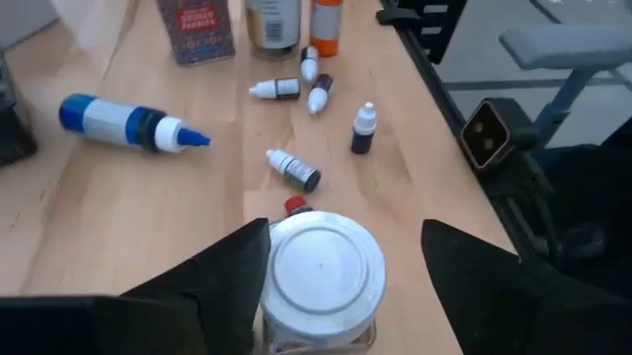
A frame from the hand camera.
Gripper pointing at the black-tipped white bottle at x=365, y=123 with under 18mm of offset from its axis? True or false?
false

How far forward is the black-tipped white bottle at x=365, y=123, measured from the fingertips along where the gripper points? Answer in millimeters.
159

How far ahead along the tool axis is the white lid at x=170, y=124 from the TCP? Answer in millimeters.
152

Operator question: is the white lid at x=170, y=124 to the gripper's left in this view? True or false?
true

